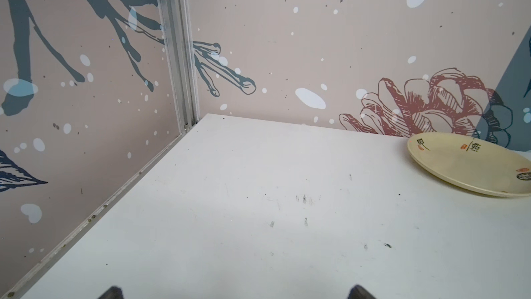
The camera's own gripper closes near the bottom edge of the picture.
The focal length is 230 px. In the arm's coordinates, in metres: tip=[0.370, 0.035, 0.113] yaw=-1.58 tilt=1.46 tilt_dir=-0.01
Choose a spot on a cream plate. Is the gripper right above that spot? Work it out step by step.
Cream plate: at (472, 163)
Spot straight below the gripper: below the image
Error right in the image ≈ 0.363 m
Error up in the image ≈ 0.233 m
Image right, in the arm's axes = (cos(yaw), sin(yaw)) = (cos(-1.58), sin(-1.58)) = (-0.009, -1.000)
Image up, in the arm's axes = (-sin(yaw), cos(yaw)) = (1.000, -0.009)
Move = error right × image right + error up × image up = 0.363 × (-0.009, -1.000) + 0.233 × (1.000, -0.009) = (0.230, -0.365) m
Goal = tip + move = (0.370, 0.035) + (0.230, -0.365) = (0.600, -0.330) m
Distance to move = √(0.230² + (-0.365)²) = 0.431 m
Lined up (within 0.02 m)? 0.431 ≥ 0.02, so no
